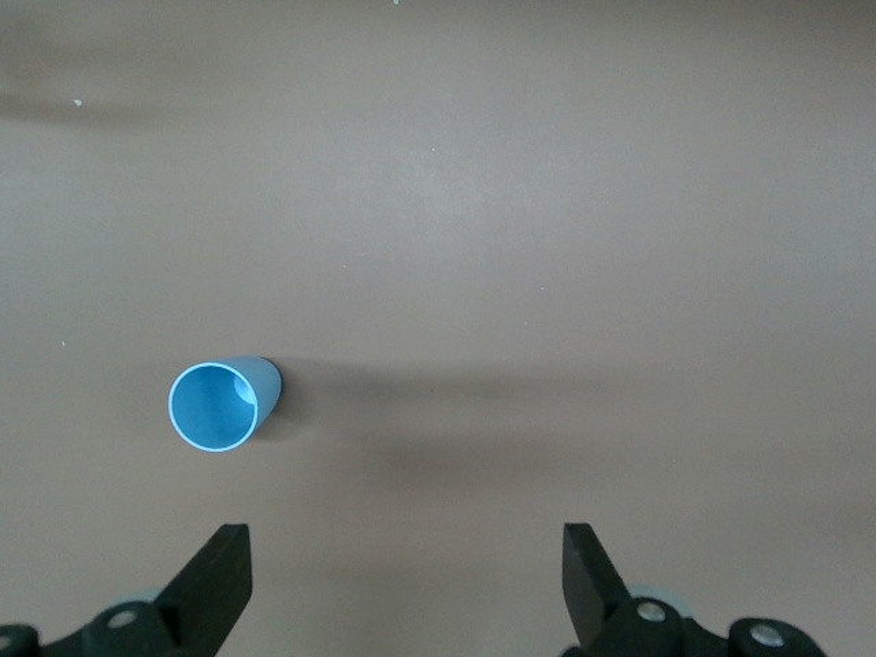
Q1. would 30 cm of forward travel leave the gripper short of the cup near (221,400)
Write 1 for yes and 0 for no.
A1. 1

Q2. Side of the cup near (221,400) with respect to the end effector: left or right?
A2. left

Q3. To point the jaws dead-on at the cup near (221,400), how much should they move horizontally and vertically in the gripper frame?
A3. left 21.4 cm, then down 3.7 cm

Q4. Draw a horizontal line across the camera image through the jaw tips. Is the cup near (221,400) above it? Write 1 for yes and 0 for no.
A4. 1

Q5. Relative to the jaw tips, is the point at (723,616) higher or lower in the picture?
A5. lower

